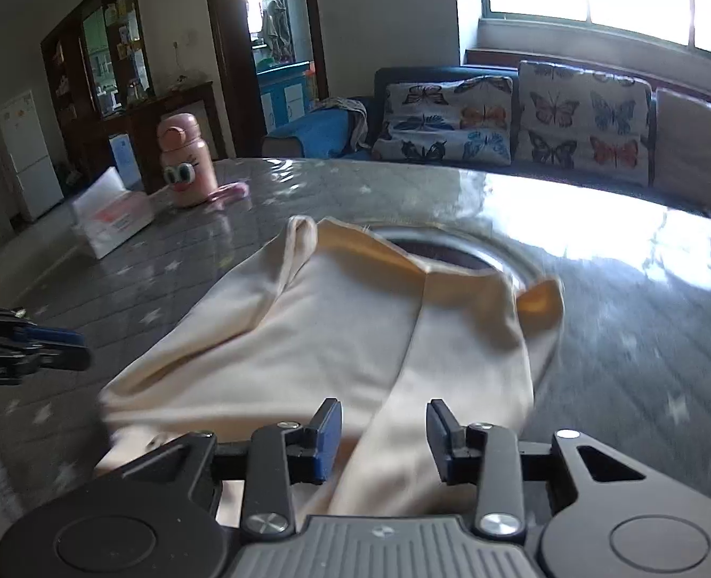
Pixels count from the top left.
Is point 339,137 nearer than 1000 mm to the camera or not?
no
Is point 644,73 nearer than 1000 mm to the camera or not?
no
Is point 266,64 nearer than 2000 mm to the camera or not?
no
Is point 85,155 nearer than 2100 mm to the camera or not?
no
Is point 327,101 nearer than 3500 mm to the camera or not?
yes
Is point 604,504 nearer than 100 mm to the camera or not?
yes
